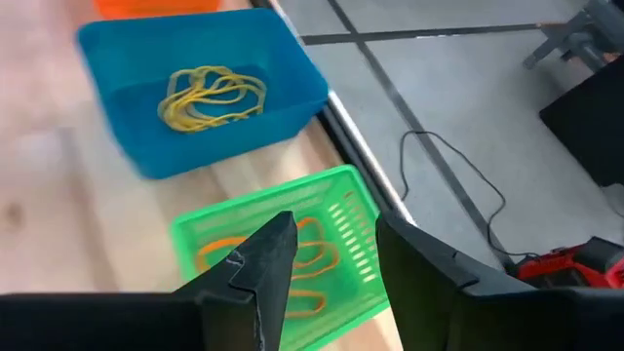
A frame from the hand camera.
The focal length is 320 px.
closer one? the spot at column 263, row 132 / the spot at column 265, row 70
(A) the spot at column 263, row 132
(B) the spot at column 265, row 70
A
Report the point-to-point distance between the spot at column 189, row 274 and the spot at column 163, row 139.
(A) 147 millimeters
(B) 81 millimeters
A
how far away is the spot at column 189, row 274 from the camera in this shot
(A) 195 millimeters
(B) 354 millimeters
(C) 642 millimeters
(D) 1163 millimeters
A
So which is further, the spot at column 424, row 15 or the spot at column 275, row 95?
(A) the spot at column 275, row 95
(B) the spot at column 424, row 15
B
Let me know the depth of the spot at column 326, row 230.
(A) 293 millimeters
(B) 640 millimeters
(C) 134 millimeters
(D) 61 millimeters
A
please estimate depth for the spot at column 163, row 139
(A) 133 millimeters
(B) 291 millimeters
B
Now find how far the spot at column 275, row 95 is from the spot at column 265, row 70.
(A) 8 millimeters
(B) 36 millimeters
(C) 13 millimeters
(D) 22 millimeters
B
